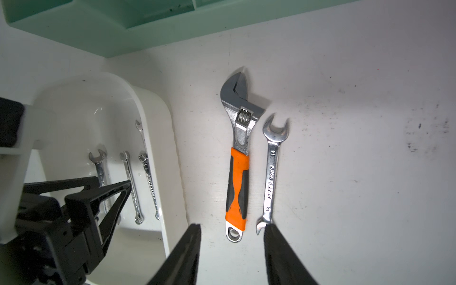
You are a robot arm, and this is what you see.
Question: Could you say whether the adjustable wrench at (244,113) or the thick open-end wrench at (143,157) is closer to the end effector tips? Use a full sentence.
Answer: Of the thick open-end wrench at (143,157) and the adjustable wrench at (244,113), the fingertips are closer to the adjustable wrench.

